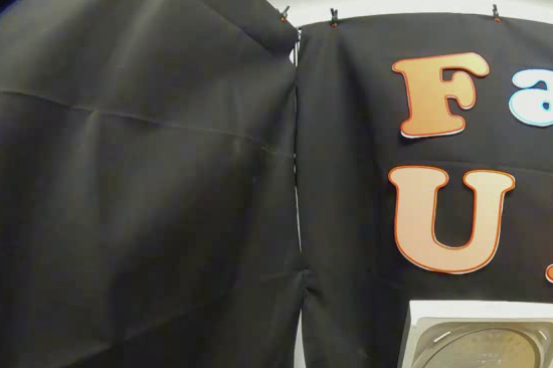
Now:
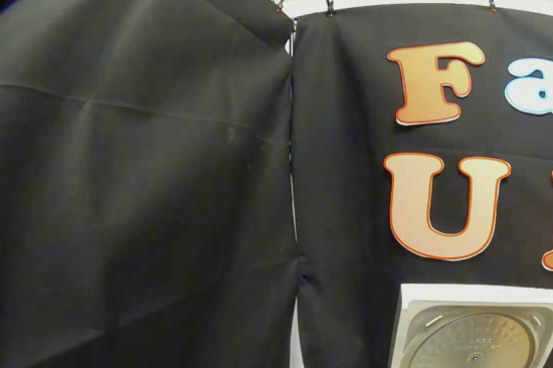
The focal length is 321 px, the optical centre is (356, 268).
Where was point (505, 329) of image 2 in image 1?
[511, 343]
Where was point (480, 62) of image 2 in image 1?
[484, 74]
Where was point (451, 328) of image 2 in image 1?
[459, 343]
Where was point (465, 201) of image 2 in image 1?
[469, 214]
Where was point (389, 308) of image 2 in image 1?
[396, 323]
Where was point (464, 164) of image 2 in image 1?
[468, 177]
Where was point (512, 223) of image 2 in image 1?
[516, 236]
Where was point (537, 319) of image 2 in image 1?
[542, 333]
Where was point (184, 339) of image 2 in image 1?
[190, 351]
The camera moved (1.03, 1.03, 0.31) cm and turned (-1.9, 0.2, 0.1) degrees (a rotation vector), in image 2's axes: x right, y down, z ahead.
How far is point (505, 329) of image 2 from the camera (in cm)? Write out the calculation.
Match in image 1: (511, 343)
Lens distortion: too large to triangulate
Depth by eye ≈ 39.1 cm
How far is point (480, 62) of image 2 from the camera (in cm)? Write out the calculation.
Match in image 1: (484, 74)
Lens distortion: too large to triangulate
Depth by eye ≈ 67.0 cm
